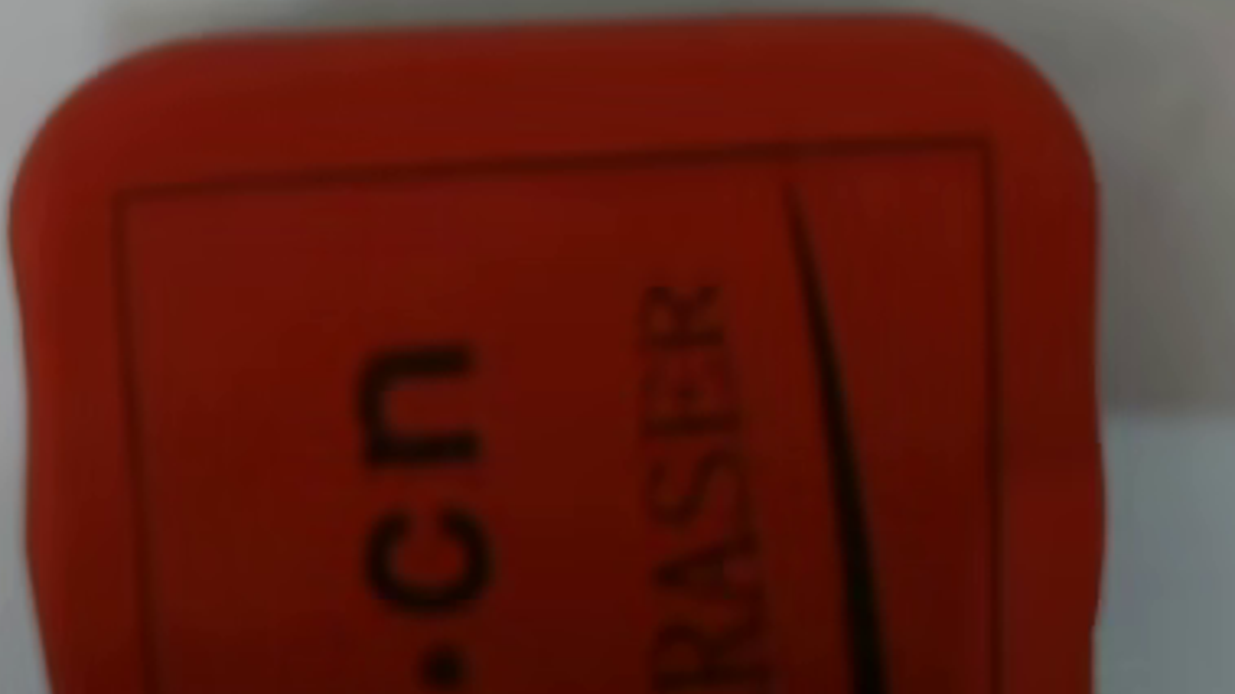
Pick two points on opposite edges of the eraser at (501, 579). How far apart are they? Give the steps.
True size ≈ 5.4 cm
Opposite edges: (35, 591), (1101, 564)
Size in pixels = √((1101 − 35)² + (591 − 564)²) = 1066 px
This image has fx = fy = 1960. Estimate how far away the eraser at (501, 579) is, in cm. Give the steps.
Depth = focal length × true size / size in pixels = 1960 × 5.4 / 1066 = 9.9 cm
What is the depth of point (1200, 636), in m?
0.124
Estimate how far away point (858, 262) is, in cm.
9.8
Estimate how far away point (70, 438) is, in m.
0.098
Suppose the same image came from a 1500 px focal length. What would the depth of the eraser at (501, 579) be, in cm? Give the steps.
Depth = focal length × true size / size in pixels = 1500 × 5.4 / 1066 = 7.6 cm
